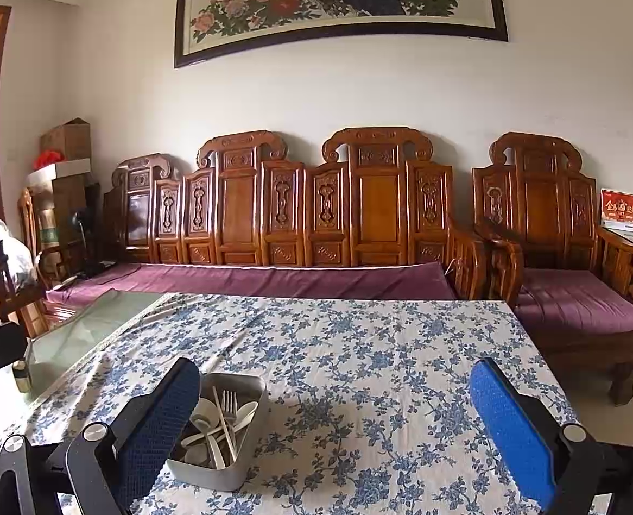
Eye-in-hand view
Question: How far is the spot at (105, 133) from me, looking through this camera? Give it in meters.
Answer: The camera is 1.832 m from the spot at (105, 133).

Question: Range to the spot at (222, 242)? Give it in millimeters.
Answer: I'd estimate 1697 mm.

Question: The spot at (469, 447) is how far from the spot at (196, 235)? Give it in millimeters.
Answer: About 1646 mm, straight-line.

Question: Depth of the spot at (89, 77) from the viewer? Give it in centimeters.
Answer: 174.8 cm from the camera.

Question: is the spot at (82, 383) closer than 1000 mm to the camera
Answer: Yes.

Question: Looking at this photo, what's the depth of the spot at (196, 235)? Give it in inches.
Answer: 68.2 in from the camera.

